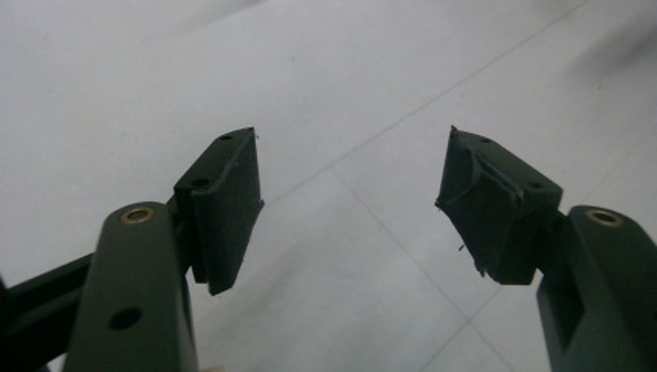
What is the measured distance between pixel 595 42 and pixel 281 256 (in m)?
0.257

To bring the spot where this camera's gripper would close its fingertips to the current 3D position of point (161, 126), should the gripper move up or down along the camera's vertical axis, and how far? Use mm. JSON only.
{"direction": "up", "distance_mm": 26}

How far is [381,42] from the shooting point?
215 mm

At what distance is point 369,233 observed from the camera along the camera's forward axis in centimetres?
15.4

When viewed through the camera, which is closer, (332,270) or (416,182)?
(332,270)

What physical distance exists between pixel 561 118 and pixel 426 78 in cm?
8.1

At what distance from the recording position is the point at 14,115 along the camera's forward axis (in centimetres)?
16.9

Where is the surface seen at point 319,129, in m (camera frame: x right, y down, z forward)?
(-0.005, -0.030, 0.180)

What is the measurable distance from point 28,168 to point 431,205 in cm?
19.1

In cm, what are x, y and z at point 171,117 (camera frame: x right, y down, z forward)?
(-8.3, -3.7, 17.7)

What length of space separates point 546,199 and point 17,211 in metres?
0.198

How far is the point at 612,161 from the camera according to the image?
18.3cm

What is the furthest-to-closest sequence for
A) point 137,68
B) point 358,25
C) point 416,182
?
point 358,25, point 137,68, point 416,182

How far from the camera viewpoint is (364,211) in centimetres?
15.9

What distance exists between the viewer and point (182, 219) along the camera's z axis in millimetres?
79

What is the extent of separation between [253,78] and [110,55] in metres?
0.085

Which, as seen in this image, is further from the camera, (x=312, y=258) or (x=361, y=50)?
(x=361, y=50)

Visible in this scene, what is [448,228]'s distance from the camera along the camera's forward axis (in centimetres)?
15.8

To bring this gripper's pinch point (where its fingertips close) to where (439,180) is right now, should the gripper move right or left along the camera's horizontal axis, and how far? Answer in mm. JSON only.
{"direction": "right", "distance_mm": 51}

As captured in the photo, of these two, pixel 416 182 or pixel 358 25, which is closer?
pixel 416 182

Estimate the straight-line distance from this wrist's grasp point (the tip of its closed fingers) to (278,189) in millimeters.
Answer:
61

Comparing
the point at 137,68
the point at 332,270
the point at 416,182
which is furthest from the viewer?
the point at 137,68

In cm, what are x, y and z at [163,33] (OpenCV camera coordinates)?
(-10.2, -9.4, 20.6)

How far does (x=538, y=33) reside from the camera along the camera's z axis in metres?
0.231

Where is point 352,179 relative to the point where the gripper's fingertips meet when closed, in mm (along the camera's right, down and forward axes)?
(7, 1, 59)

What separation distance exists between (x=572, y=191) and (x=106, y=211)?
0.226 m

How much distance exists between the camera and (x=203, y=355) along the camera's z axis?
0.126 meters
